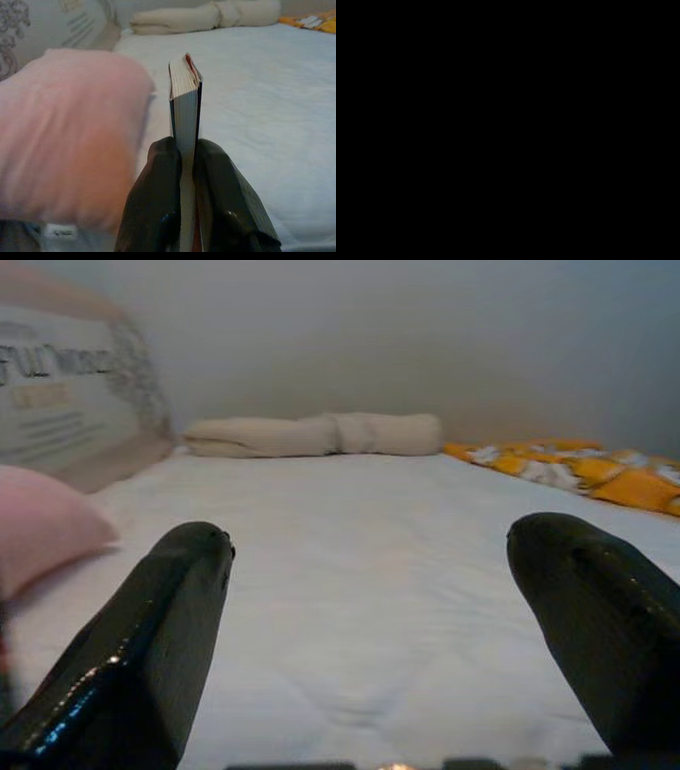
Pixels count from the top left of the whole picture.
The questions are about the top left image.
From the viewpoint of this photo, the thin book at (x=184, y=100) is 8.3cm away.
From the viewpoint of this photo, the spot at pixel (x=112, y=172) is 25.1cm away.
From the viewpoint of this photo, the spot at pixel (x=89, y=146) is 24.8cm away.
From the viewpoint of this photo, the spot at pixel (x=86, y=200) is 22.6cm away.
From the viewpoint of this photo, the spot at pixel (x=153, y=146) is 8.5cm away.
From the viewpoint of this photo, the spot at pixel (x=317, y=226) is 31.0cm away.
